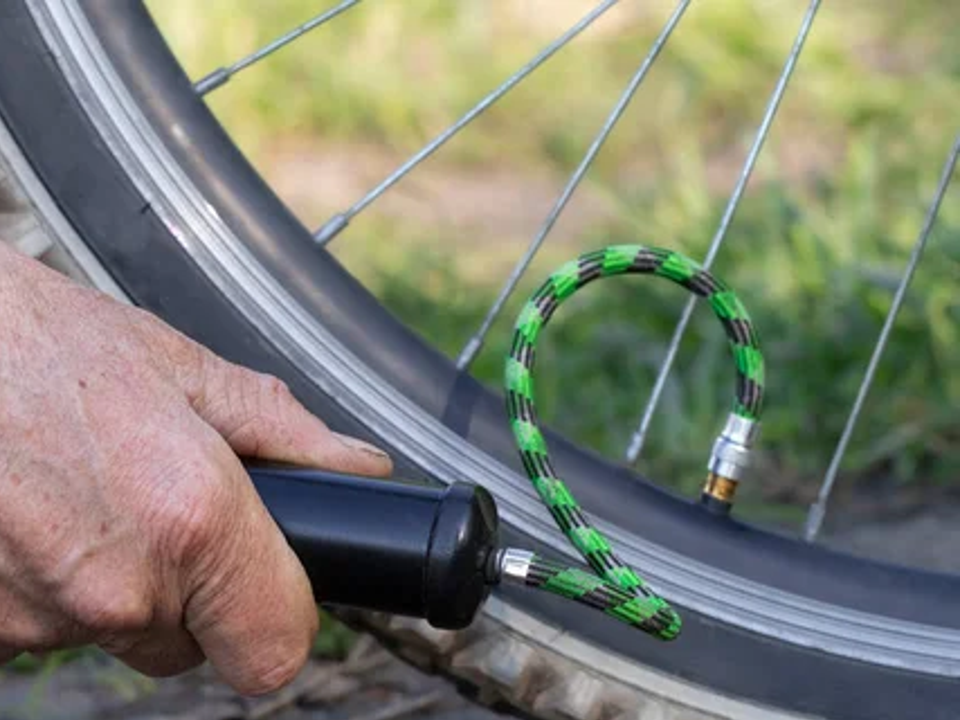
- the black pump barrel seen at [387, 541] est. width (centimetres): 2.6
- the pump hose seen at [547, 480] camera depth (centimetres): 60.8
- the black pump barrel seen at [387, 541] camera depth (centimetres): 56.1
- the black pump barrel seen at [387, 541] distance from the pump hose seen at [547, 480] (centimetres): 6.0
